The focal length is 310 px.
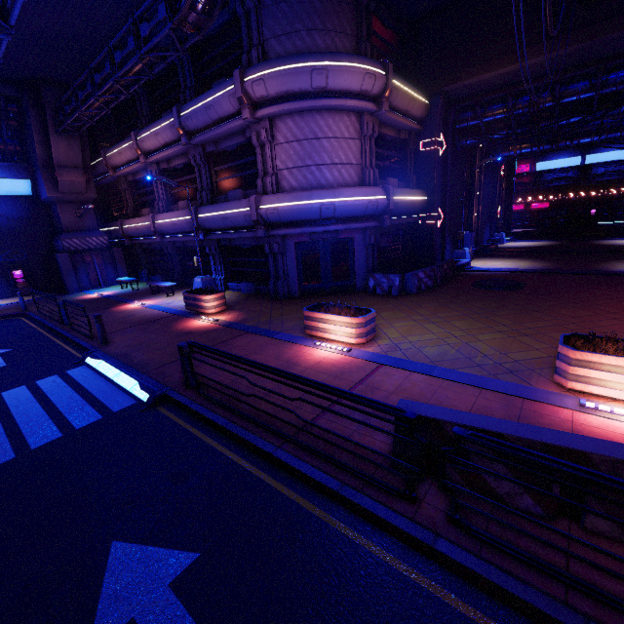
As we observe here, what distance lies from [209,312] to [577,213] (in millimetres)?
63613

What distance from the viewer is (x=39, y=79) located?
59.8ft

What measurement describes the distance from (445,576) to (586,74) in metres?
21.5

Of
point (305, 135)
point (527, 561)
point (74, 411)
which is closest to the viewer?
point (527, 561)

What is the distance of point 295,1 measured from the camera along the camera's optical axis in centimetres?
1155

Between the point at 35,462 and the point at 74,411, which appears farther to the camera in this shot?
the point at 74,411

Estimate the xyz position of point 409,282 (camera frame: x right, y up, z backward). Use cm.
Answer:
(437, 133, -1391)

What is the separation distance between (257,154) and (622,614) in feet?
50.7

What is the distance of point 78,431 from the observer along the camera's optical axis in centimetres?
620

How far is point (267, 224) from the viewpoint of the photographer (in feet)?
45.7

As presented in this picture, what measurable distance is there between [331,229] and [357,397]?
1037 centimetres

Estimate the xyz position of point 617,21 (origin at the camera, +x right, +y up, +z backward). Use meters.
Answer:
(11.23, 10.66, -11.46)

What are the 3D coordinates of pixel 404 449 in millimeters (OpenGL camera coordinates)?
(1244, -1862, -4211)

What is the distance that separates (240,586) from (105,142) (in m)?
29.8

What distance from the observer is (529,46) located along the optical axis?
13156 mm

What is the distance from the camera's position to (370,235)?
47.9ft

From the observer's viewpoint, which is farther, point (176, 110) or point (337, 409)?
point (176, 110)

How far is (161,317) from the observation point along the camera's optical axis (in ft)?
44.4

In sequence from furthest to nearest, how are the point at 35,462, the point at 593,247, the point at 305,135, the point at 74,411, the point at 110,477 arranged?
the point at 593,247, the point at 305,135, the point at 74,411, the point at 35,462, the point at 110,477

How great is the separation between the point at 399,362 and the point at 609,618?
509cm

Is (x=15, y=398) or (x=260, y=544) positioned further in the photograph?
(x=15, y=398)

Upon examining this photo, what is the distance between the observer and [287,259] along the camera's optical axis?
14.6 meters

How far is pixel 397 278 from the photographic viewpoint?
13.8 meters
